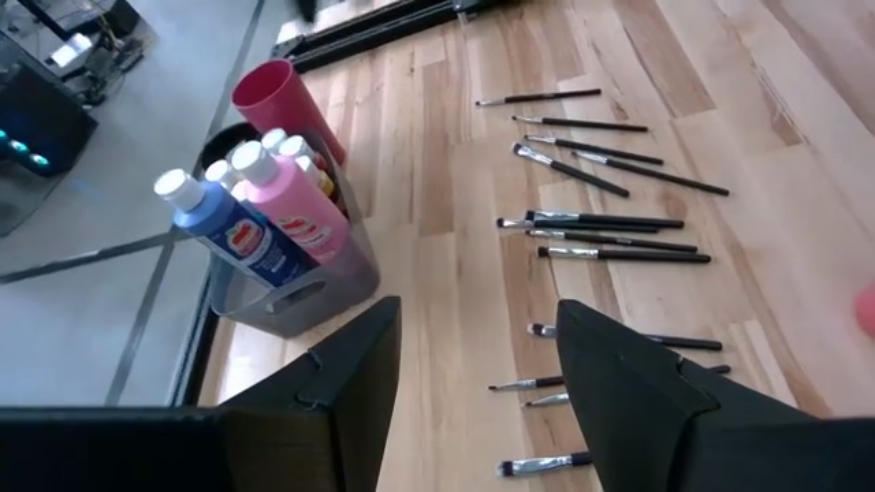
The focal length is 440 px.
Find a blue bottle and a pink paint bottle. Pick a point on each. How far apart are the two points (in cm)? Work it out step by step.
Blue bottle: at (248, 241), depth ≈ 36.0 cm
Pink paint bottle: at (283, 196), depth ≈ 34.8 cm
Difference across the image ≈ 4.9 cm
Depth difference = 36.0 − 34.8 = 1.2 cm
Total distance = √(difference across the image² + depth difference²) = √(4.9² + 1.2²) = 5.0 cm
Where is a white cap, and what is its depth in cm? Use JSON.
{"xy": [181, 190], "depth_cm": 34.3}
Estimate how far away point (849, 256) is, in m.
0.31
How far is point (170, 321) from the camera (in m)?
1.77
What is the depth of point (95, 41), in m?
3.50
